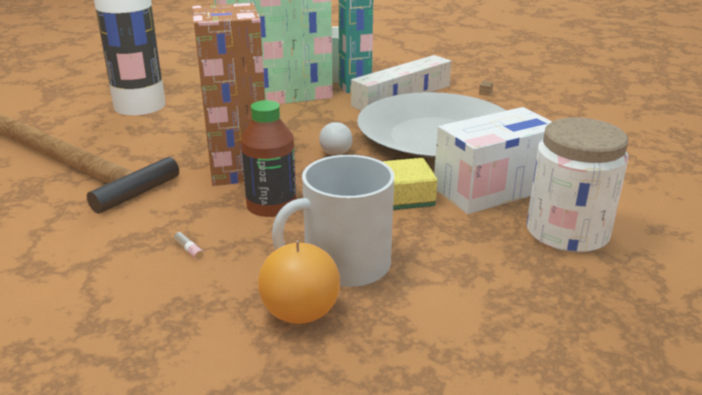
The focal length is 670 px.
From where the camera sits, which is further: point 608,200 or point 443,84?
point 443,84

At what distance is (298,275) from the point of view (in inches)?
21.73

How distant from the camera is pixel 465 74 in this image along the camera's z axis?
1157 mm

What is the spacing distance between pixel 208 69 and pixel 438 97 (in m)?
0.39

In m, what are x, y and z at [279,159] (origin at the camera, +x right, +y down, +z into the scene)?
(-0.076, -0.040, 0.713)

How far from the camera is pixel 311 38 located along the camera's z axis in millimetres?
1000

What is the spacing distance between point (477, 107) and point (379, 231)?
42.3cm

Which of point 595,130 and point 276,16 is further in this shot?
point 276,16

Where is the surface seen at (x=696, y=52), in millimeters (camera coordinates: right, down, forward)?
(648, -271, 1263)

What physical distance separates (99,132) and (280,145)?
0.36 m

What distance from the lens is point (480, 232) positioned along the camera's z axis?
71.7cm

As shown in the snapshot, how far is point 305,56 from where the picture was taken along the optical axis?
1.01 metres

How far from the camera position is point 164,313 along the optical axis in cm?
60.0

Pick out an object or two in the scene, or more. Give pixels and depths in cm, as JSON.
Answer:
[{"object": "battery", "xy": [188, 245], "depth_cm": 67.6}, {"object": "box", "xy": [401, 81], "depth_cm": 102.2}, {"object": "ball", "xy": [335, 139], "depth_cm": 85.0}, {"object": "bottle", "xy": [268, 161], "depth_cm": 71.0}]

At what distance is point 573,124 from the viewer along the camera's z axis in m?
0.68

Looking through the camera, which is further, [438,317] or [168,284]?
[168,284]

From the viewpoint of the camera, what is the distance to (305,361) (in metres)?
0.55

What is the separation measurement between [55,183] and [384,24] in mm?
828
